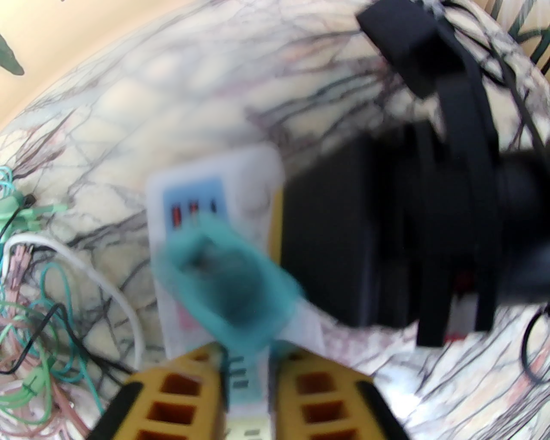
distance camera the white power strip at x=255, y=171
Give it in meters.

0.148 meters

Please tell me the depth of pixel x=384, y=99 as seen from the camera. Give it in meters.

0.186 meters

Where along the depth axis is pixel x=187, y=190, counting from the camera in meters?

0.150 meters

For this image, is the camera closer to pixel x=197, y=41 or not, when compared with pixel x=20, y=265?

no

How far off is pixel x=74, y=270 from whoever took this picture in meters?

0.179 meters

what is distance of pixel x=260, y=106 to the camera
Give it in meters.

0.197 meters

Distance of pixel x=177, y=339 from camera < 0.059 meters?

no

